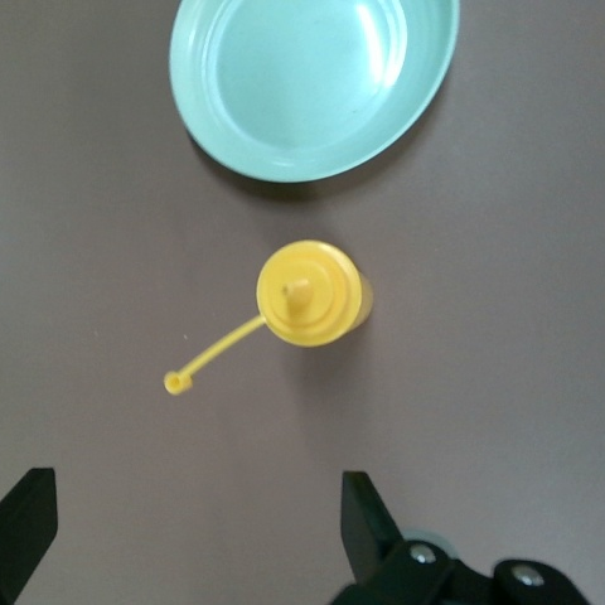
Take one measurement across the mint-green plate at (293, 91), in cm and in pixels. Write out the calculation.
Actual size ~ 18.7 cm
Edges: (173, 90), (435, 90)
Size in pixels = 435 - 173 = 262 px
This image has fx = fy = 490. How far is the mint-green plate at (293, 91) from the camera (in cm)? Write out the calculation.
Depth = focal length * actual size / size in pixels = 490 * 18.7 / 262 = 35.0 cm
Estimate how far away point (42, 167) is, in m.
0.435
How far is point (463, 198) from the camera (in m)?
0.324
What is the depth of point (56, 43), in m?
0.431
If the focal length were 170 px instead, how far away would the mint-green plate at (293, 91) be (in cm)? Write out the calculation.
Depth = focal length * actual size / size in pixels = 170 * 18.7 / 262 = 12.1 cm
